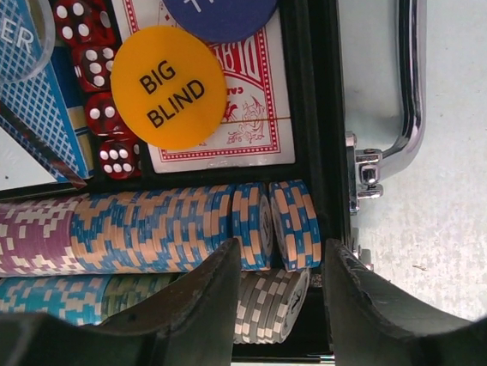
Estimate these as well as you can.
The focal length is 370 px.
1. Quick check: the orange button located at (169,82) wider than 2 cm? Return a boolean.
True
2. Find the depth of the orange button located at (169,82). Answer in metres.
The orange button located at (169,82) sits about 0.147 m away.
